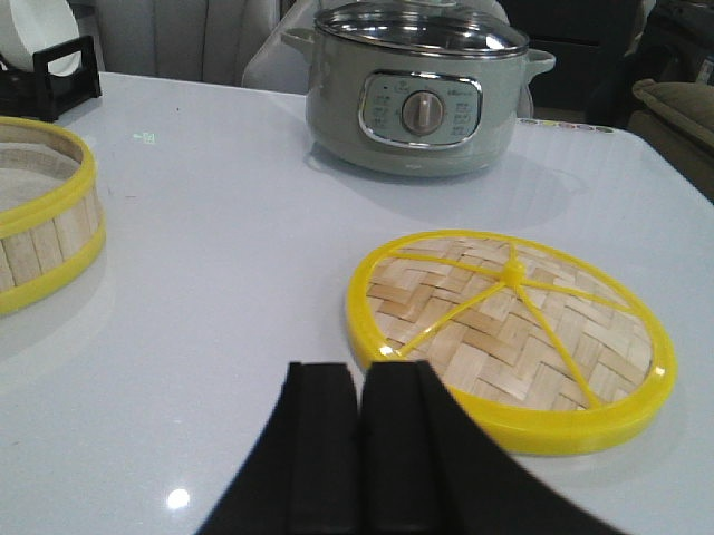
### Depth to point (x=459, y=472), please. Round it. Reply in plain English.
The distance from the camera to point (x=459, y=472) comes out to 8 centimeters.

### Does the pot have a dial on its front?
Yes, there is a round dial on the front of the pot.

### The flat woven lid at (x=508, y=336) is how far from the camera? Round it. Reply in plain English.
In this image, the depth of the flat woven lid at (x=508, y=336) is roughly 34 centimeters.

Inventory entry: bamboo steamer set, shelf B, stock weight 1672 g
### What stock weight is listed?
The listed stock weight is 1672 g.

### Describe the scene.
A white table holds a grey-green electric pot with a glass lid, a round woven lid with a yellow rim, and part of a matching woven basket at the left. Dark gripper fingers reach in from the bottom edge. Some furniture and a white round item on a black holder are partly visible behind.

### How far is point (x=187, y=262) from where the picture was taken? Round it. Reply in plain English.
In camera coordinates, point (x=187, y=262) has a depth of 43 centimeters.

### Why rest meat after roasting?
Resting helps the meat hold on to its juices when it is cut.

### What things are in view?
Electric pot, woven lid, woven basket, white table, dark gripper

